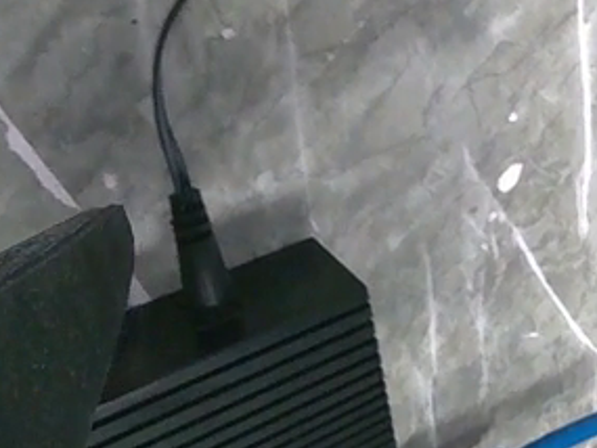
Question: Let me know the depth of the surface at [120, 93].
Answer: Looks like 7 inches.

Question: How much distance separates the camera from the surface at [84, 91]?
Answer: Close to 7 inches.

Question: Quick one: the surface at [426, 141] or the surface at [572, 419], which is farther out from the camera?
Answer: The surface at [572, 419] is further away.

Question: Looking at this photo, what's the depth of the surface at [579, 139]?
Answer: Estimated at 9 inches.

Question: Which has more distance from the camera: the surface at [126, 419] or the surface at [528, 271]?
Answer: The surface at [528, 271] is the farther one.

